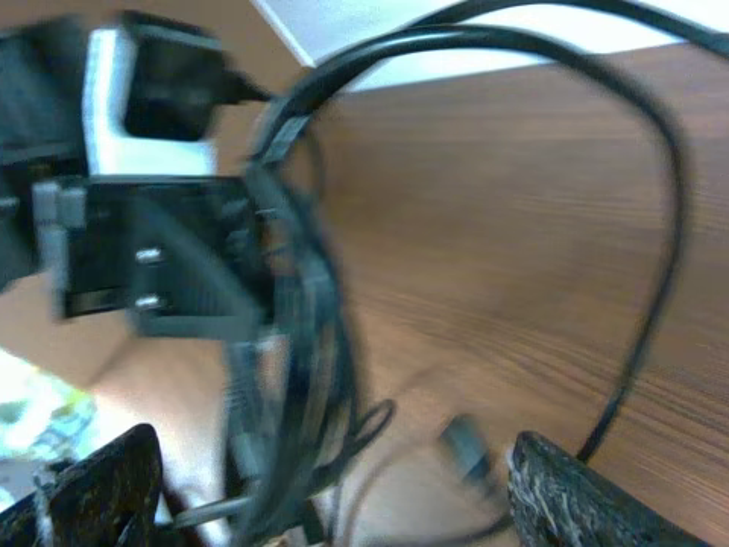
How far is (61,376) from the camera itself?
2.975 ft

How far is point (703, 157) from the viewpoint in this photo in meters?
0.450

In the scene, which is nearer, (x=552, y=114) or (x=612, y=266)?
(x=612, y=266)

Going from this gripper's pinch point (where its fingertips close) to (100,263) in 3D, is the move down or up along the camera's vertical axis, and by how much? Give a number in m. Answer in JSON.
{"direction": "up", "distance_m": 0.039}

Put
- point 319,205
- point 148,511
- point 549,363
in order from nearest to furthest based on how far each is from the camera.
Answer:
point 148,511, point 549,363, point 319,205

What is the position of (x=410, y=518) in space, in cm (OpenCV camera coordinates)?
(3.7, 19.7, 39.7)

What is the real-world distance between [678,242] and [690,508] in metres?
0.207

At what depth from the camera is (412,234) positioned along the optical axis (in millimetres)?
627

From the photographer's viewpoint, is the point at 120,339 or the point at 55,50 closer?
the point at 55,50

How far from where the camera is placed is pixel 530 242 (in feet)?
1.661

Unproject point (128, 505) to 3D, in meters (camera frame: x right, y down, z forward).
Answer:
(-0.039, 0.038, 0.078)

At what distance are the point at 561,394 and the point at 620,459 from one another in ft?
0.206

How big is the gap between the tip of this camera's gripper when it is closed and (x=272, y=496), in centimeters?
7.7

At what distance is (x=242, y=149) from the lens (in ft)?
3.340

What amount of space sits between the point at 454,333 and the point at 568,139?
0.876ft

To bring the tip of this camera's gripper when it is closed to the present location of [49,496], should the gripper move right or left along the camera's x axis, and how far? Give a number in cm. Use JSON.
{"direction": "left", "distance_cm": 3.7}

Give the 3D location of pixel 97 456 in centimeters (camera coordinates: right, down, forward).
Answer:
(-4.2, 2.9, 7.4)

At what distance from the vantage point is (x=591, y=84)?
0.603 metres

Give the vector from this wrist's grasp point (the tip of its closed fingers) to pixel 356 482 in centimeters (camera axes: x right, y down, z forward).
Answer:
(-0.3, 15.5, 35.3)

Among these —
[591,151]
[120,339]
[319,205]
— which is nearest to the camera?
[591,151]

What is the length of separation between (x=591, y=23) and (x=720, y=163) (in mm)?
266

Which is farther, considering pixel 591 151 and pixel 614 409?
pixel 591 151

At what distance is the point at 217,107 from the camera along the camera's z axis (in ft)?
0.712

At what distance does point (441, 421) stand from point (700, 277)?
23.3 centimetres

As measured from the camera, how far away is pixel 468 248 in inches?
21.72

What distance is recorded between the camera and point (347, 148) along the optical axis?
903 millimetres

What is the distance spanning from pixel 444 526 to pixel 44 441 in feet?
8.748
